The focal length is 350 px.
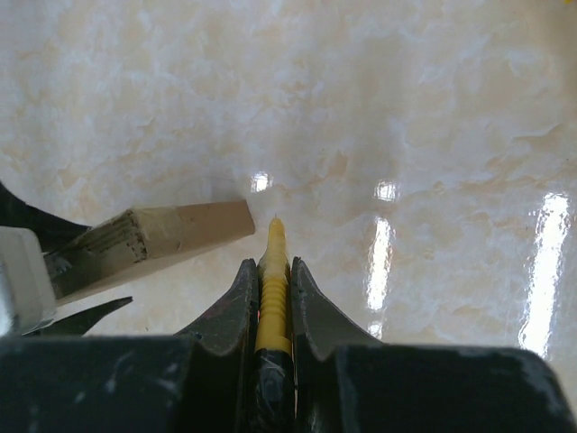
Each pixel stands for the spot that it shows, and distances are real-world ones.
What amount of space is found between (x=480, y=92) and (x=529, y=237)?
0.347ft

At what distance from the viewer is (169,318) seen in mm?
389

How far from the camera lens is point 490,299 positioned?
0.829 feet

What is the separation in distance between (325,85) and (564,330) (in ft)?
0.81

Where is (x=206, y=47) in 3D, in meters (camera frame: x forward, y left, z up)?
(0.333, 0.077, 0.163)

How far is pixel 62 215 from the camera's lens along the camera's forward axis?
45.0 centimetres

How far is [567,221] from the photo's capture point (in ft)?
0.75

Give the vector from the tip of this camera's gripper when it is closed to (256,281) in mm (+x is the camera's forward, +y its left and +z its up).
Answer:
(-30, 7, -1)

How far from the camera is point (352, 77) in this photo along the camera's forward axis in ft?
0.91

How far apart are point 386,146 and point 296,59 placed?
107mm

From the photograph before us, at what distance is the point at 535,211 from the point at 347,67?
6.79 inches

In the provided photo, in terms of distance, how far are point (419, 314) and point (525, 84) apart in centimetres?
17.8

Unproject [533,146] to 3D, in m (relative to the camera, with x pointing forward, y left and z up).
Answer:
(0.233, -0.163, 0.049)

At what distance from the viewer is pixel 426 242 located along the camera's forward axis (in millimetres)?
268

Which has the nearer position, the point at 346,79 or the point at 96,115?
the point at 346,79

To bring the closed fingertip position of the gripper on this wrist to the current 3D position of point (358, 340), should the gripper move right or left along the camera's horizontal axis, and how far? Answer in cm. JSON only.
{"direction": "right", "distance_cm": 1.8}

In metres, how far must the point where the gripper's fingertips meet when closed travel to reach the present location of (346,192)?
0.16

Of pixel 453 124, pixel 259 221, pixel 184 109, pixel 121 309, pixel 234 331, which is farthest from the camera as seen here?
pixel 121 309

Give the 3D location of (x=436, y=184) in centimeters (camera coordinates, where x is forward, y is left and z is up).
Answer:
(26.1, -11.0, 2.6)

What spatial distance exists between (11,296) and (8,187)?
480 millimetres

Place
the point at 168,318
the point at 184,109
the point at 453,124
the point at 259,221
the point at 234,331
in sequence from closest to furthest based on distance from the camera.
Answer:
the point at 234,331, the point at 453,124, the point at 259,221, the point at 184,109, the point at 168,318

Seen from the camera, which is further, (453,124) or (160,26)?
(160,26)

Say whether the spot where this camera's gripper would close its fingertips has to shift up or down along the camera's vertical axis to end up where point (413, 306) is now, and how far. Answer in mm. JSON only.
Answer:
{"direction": "down", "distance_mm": 48}

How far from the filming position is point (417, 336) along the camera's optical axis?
27.7cm

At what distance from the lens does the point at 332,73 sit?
28.5 cm

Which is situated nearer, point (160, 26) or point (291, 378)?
point (291, 378)

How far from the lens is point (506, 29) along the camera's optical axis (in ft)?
0.77
